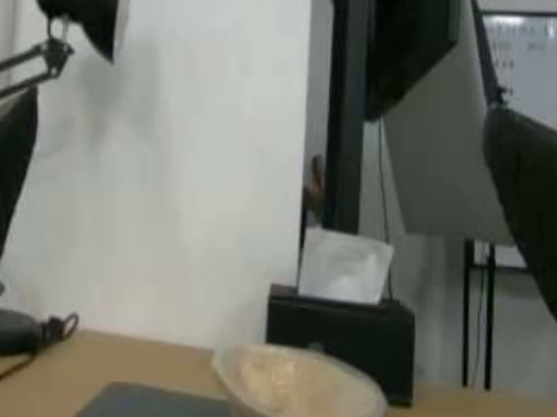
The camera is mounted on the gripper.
From where the picture was taken, the spot at pixel (154,292) is about 97.9cm away.
The spot at pixel (415,244) sits 302.4cm from the camera.
Checking the spot at pixel (156,397) against the spot at pixel (427,361), the one with less depth is the spot at pixel (156,397).
Of the two, the spot at pixel (394,354) and the spot at pixel (481,97), the farther is the spot at pixel (481,97).
A straight line from the spot at pixel (481,97) to the spot at pixel (156,397) would be 144.6cm long.
From the viewpoint of this photo, the spot at pixel (431,10) is 95.6cm away.
